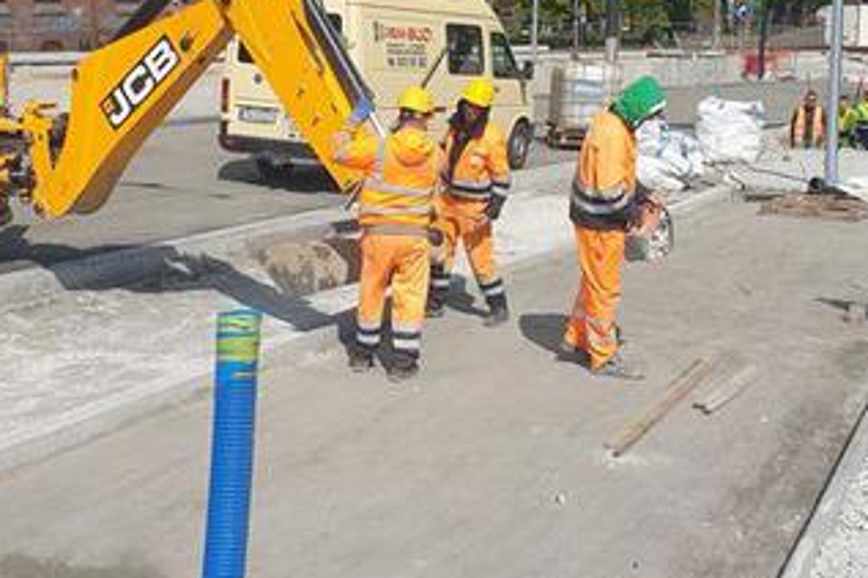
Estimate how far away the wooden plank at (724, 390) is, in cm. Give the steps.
Edges: (697, 411), (756, 367)
Real span ≈ 42.6 cm
Span in pixels = √((756 - 697)² + (411 - 367)²) = 74 px
Focal length ≈ 1270 px
Distance from the camera = focal length × real span / span in pixels = 1270 × 42.6 / 74 = 731.1 cm
